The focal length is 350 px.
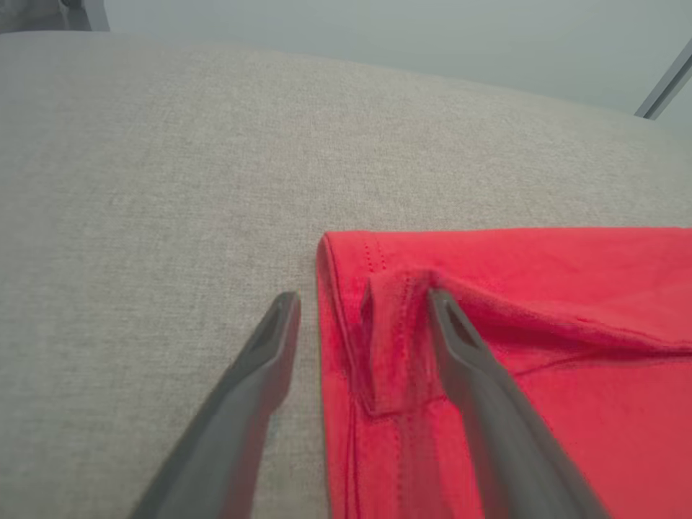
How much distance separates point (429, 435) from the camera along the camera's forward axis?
0.11 meters

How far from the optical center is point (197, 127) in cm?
19.7

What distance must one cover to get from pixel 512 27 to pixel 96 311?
2.148ft

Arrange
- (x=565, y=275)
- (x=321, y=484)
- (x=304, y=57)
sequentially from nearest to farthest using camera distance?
(x=321, y=484) < (x=565, y=275) < (x=304, y=57)

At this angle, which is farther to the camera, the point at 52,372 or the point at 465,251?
the point at 465,251

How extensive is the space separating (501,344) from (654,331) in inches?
2.72

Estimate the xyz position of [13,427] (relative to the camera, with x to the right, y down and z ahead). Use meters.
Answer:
(-0.093, 0.047, 0.101)

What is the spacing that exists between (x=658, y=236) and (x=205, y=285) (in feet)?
0.72

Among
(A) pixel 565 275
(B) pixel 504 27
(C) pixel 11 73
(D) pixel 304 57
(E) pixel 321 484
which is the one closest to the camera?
(E) pixel 321 484

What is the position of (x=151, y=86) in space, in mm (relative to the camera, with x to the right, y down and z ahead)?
(-122, -109, 224)

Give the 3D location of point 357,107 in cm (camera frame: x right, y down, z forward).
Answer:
(0.8, -10.4, 24.0)

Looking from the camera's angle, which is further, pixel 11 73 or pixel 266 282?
pixel 11 73

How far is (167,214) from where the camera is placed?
0.15m

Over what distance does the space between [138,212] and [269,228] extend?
2.15 inches

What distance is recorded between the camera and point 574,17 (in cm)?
51.5

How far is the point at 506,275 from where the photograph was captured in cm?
14.1

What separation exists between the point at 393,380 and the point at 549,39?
0.67m

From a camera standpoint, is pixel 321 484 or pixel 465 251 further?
pixel 465 251

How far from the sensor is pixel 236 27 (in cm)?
52.0

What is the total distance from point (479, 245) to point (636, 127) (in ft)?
0.96

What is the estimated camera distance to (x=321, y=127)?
0.21 m

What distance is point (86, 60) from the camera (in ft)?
0.79

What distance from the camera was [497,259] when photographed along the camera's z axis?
5.71 inches
